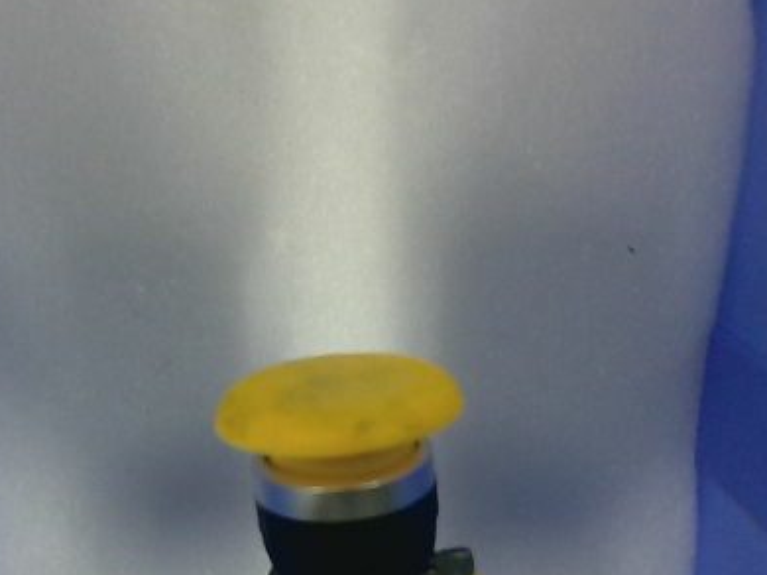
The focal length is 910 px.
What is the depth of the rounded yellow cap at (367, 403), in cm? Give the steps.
Real span ≈ 4.1 cm
Edges: (214, 422), (458, 393)
Span in the image = √((458 - 214)² + (422 - 393)²) = 246 px
Depth = focal length × real span / span in the image = 910 × 4.1 / 246 = 15.2 cm
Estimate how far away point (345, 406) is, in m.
0.145
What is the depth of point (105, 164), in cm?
19.0
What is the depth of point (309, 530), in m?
0.141
